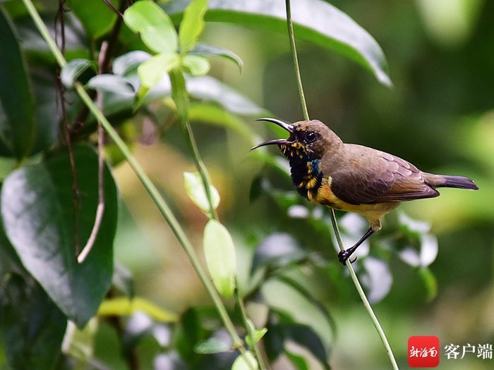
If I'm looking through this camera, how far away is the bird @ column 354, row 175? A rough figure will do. 48 centimeters
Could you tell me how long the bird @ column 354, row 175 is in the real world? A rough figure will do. 11 centimeters
